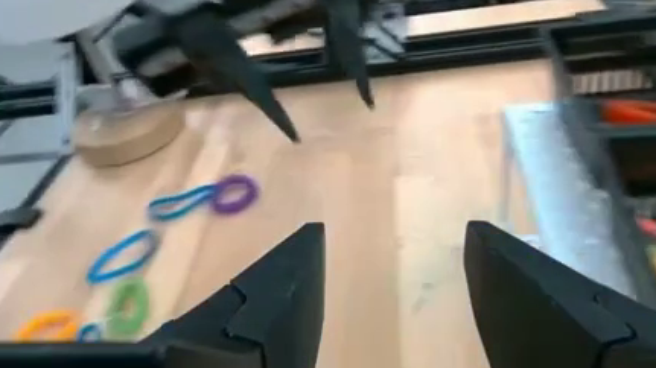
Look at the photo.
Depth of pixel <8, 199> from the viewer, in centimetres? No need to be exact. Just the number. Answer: 214
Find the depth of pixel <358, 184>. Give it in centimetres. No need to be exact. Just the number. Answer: 51
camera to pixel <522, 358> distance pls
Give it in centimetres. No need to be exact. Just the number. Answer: 8
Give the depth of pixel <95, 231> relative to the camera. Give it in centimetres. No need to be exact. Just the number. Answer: 53
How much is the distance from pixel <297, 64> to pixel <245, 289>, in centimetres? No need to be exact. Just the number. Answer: 65
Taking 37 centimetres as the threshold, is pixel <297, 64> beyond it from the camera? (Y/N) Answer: Y
